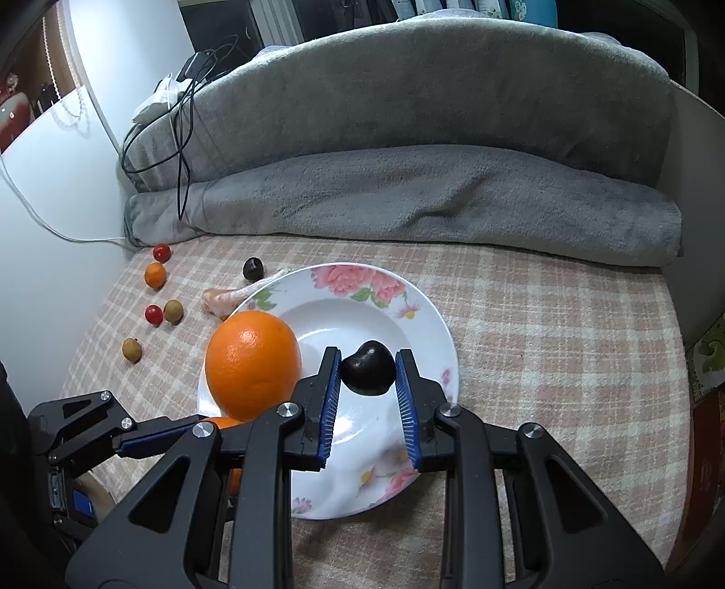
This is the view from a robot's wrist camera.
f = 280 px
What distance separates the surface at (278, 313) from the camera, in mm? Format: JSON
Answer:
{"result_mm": 213}
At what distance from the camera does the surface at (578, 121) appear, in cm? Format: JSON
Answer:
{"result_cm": 15.4}
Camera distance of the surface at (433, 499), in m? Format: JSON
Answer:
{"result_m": 0.122}
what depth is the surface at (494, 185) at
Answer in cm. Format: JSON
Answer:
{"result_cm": 20.6}
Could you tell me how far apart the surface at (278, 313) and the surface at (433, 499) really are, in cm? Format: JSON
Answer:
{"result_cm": 17.3}
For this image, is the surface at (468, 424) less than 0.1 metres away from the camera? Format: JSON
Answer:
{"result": true}
